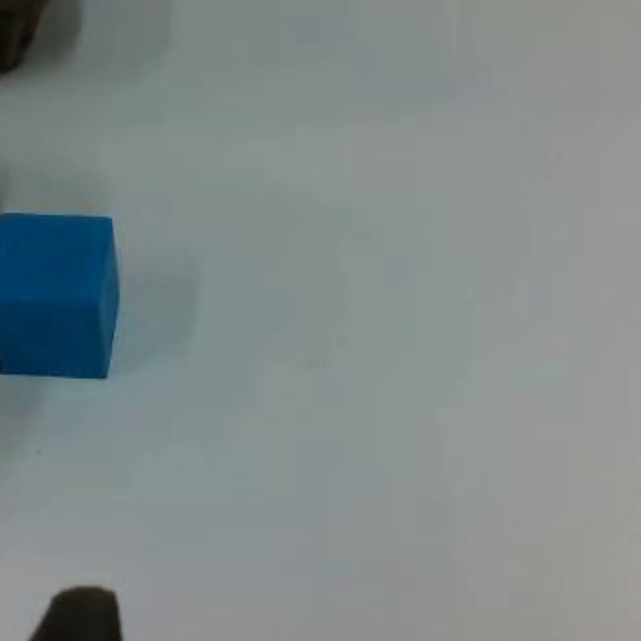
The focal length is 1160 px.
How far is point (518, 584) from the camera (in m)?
0.425
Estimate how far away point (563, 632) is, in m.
0.413
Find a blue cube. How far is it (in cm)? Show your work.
Position in the image: (48, 295)
Edges: (46, 375), (52, 214)
Apparent size = √((52 - 46)² + (375 - 214)²) = 161 px
True size ≈ 6.9 cm
Depth = focal length × true size / apparent size = 1160 × 6.9 / 161 = 49.7 cm
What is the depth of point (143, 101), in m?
0.611
